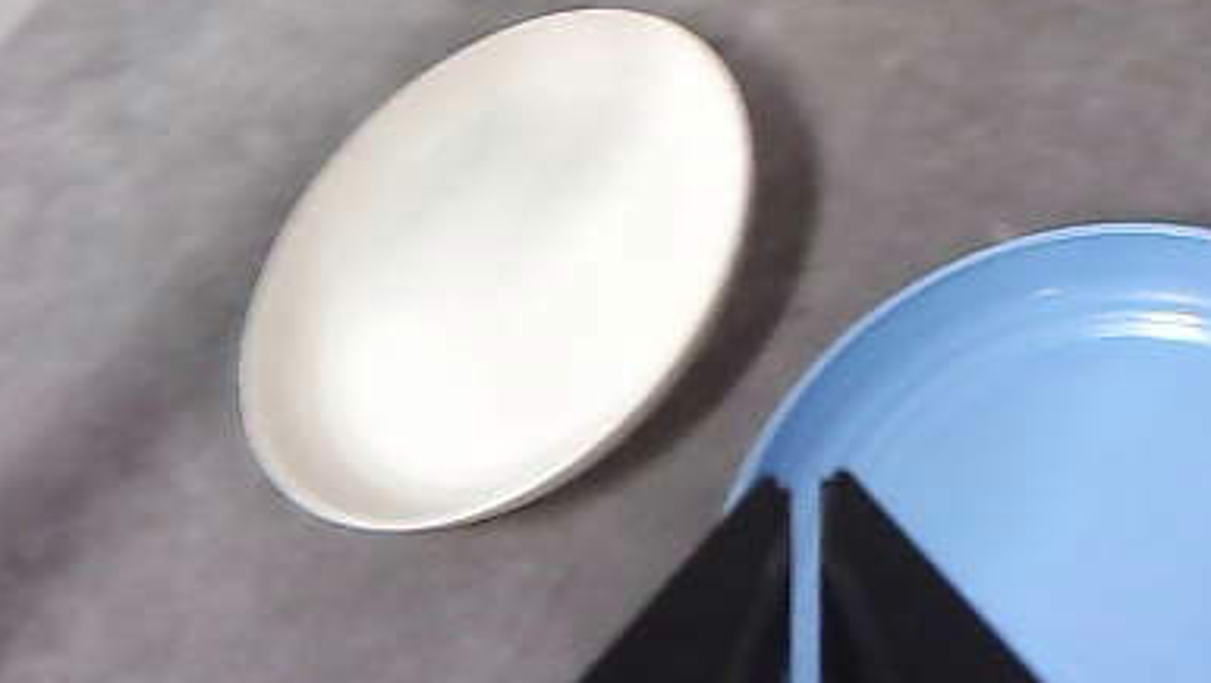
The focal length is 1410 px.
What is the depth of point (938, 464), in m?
0.383
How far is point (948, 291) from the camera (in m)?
0.391
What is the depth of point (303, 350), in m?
0.504
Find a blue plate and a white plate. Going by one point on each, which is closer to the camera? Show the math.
Blue plate: at (1184, 530), depth ≈ 35.2 cm
White plate: at (498, 265), depth ≈ 50.5 cm
Depths: 35.2 < 50.5
Answer: blue plate
